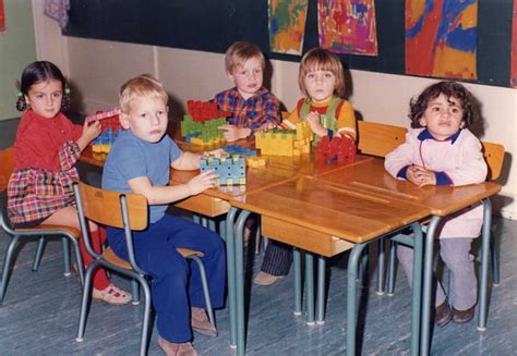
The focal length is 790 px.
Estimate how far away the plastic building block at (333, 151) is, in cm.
357.8
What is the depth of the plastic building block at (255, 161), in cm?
350.4
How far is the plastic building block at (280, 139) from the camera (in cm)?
367.2
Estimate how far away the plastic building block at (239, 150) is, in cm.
365.5
